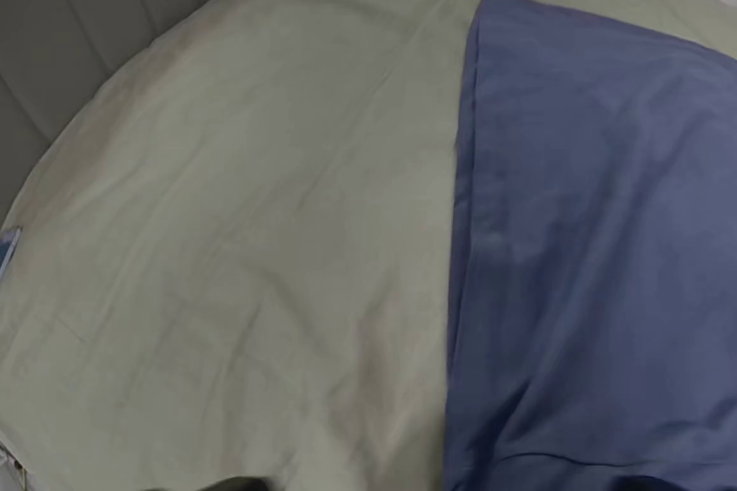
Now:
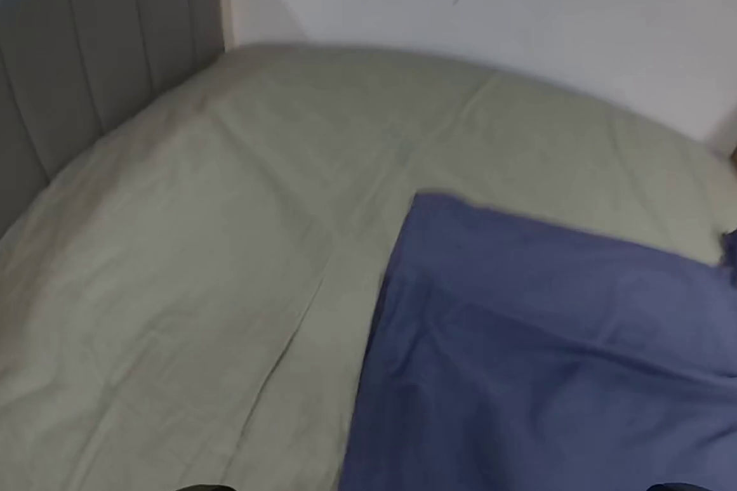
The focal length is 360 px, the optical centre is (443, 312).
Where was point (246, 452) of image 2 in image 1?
[358, 133]
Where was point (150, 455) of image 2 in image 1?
[248, 162]
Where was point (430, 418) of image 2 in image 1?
[537, 102]
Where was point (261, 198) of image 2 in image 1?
[341, 12]
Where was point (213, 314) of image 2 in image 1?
[313, 68]
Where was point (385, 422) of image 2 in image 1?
[496, 102]
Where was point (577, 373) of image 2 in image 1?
[659, 96]
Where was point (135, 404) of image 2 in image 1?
[233, 136]
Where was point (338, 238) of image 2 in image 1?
[422, 20]
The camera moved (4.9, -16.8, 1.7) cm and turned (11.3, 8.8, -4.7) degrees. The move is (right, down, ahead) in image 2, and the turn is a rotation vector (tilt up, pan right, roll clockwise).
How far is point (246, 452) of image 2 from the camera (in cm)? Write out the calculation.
Same point in image 1: (358, 133)
Lens distortion: too large to triangulate
Estimated depth ~ 20.0 cm
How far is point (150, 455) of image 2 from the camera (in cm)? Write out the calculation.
Same point in image 1: (248, 162)
Lens distortion: too large to triangulate
Estimated depth ~ 18.0 cm
